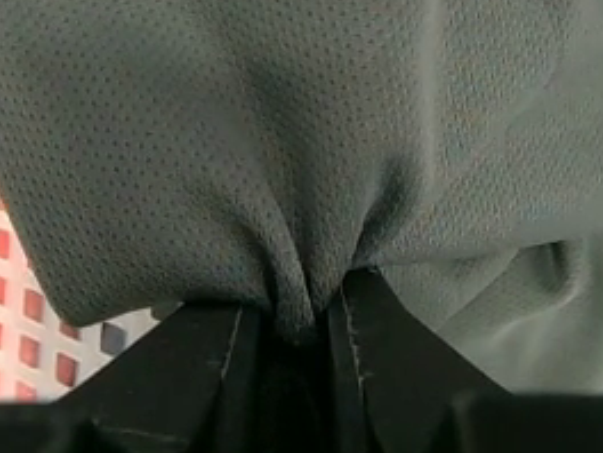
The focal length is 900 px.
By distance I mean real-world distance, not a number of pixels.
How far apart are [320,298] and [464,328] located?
0.068 meters

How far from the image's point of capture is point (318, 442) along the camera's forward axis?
0.105 metres

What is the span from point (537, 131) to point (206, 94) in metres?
0.069

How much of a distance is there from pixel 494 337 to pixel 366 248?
69mm

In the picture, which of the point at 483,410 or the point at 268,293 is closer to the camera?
the point at 483,410

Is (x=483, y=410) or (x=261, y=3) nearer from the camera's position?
(x=483, y=410)

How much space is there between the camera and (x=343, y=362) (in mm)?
92

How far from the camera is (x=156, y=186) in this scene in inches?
4.25

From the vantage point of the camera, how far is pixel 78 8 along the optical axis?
105mm

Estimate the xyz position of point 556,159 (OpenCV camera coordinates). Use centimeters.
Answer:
(4.5, -1.2, 15.9)

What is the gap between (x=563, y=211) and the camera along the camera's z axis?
16.2 centimetres

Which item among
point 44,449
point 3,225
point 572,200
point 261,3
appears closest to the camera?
point 44,449

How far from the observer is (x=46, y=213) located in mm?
110

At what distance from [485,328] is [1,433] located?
5.97 inches

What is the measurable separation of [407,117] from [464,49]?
2.4cm

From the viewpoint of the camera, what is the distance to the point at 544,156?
6.19 inches

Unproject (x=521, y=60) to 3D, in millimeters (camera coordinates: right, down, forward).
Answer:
(35, -27, 143)

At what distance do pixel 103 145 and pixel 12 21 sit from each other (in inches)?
0.72

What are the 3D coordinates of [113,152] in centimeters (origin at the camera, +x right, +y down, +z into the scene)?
(-2.3, -0.9, 10.8)

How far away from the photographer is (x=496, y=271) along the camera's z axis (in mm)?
169

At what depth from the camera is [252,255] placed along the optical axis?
110 millimetres

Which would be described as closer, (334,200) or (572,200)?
(334,200)

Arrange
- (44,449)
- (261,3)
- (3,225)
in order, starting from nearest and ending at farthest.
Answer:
(44,449) < (261,3) < (3,225)
